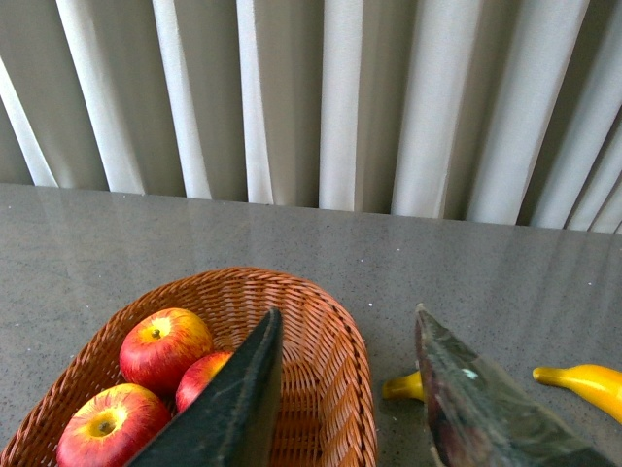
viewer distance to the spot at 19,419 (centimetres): 33.4
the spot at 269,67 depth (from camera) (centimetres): 55.0
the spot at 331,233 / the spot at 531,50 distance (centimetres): 37.1
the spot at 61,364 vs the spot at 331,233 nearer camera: spot at 61,364
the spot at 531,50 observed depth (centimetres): 51.2
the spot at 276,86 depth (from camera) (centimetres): 57.0
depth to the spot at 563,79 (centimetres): 51.3
